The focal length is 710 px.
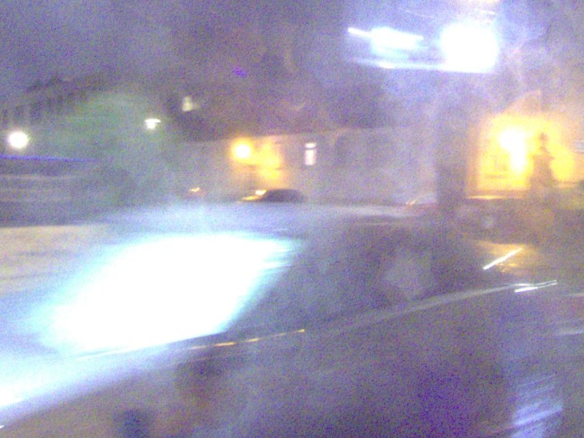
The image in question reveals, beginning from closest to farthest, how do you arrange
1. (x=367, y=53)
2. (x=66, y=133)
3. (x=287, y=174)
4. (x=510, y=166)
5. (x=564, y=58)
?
(x=367, y=53) < (x=66, y=133) < (x=564, y=58) < (x=510, y=166) < (x=287, y=174)

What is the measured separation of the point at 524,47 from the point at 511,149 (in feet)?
105

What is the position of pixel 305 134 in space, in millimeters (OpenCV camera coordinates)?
(973, -5744, 50198)

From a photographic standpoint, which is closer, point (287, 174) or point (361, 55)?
point (361, 55)

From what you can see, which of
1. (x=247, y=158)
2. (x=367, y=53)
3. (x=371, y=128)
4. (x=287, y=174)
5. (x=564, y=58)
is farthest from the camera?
(x=247, y=158)

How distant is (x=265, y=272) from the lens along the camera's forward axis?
11.5 ft

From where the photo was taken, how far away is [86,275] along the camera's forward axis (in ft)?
10.8

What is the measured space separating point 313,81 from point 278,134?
469cm

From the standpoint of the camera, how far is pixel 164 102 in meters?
79.5

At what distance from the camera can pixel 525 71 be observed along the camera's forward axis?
118 feet

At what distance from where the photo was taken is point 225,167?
58.4 meters

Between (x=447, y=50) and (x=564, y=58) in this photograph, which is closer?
(x=447, y=50)

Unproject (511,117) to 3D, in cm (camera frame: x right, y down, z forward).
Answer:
(1148, -510, 3675)

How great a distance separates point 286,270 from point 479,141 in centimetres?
3674

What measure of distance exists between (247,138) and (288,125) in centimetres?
535

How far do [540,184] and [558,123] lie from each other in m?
11.8

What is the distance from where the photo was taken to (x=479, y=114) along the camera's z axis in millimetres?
38320

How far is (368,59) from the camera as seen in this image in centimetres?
657

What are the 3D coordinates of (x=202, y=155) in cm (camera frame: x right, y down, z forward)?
(-771, -530, 6180)

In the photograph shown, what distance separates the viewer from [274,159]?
174 feet

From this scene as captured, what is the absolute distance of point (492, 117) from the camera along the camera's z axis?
37.7m

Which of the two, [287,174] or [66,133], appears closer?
[66,133]

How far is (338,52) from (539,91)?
32.0 m
